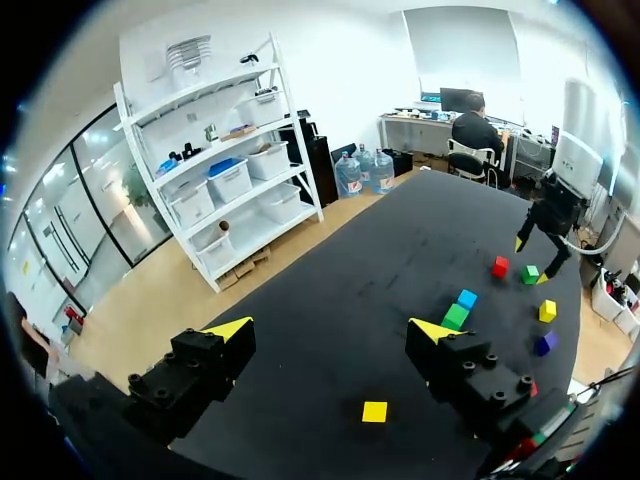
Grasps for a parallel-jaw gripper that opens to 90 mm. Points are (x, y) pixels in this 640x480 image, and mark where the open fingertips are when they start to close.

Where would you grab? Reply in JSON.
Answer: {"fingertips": [[488, 265], [508, 274]]}

